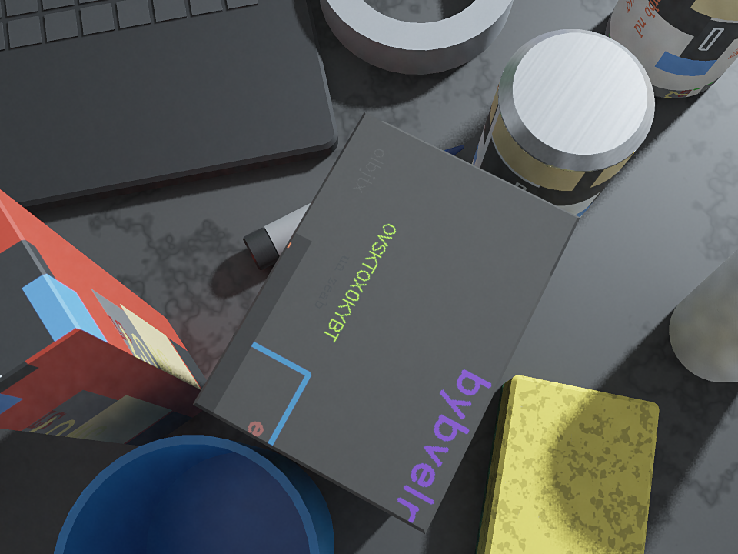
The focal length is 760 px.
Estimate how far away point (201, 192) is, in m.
0.387
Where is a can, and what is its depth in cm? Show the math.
Position in the image: (566, 117)
Edges: (499, 81), (636, 148)
Span in pixels = sqrt((636 - 499)**2 + (148 - 81)**2) = 153 px
Physical span ~ 5.1 cm
Distance from the camera = focal length * physical span / span in pixels = 760 * 5.1 / 153 = 25.3 cm
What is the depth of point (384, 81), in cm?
40.3
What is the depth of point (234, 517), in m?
0.344
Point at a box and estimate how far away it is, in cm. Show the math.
Position in the image: (390, 319)
Edges: (309, 468), (463, 160)
Span in pixels = sqrt((463 - 309)**2 + (468 - 160)**2) = 344 px
Physical span ~ 9.5 cm
Distance from the camera = focal length * physical span / span in pixels = 760 * 9.5 / 344 = 21.0 cm
